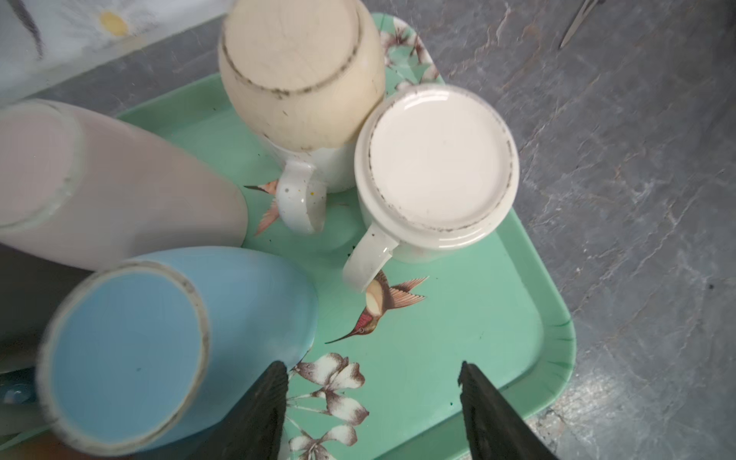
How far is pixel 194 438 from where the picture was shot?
12.0cm

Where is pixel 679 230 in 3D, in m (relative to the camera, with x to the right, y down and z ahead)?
(0.238, 0.002, 0.202)

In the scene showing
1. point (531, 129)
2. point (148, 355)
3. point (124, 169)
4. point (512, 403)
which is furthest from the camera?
point (531, 129)

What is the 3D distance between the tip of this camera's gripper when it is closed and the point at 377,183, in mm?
75

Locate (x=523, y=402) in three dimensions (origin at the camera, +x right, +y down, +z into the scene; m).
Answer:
(0.096, 0.107, 0.167)

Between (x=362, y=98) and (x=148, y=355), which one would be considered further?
(x=362, y=98)

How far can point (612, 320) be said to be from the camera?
0.622 feet

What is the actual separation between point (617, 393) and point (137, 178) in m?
0.32

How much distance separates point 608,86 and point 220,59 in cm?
30.1

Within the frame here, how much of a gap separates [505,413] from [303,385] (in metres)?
0.15

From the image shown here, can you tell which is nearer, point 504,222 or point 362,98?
point 362,98

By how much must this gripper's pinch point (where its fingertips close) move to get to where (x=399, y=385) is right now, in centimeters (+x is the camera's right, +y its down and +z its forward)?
(1.7, 5.2, 8.5)

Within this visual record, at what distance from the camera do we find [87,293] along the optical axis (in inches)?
3.48

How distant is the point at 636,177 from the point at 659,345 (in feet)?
0.40

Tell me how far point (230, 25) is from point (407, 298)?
0.18 metres

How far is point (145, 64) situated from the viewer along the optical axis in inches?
9.18

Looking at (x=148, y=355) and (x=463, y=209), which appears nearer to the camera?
(x=148, y=355)

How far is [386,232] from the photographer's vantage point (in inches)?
4.90

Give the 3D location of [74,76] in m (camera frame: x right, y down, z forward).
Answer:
(-0.273, -0.128, 0.232)

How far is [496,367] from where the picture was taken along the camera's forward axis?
0.18 m

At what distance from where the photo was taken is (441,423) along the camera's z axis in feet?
0.57

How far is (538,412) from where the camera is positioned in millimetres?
179

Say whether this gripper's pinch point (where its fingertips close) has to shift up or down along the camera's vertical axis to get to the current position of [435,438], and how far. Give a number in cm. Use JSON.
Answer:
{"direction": "down", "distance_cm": 7.9}

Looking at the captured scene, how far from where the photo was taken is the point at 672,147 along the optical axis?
21.4 cm

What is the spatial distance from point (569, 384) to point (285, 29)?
27.0 centimetres

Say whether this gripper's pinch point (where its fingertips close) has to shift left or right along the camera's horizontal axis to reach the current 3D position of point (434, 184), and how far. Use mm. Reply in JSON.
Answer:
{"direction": "right", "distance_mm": 28}

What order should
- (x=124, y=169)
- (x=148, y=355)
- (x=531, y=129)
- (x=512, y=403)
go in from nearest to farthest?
(x=148, y=355)
(x=124, y=169)
(x=512, y=403)
(x=531, y=129)
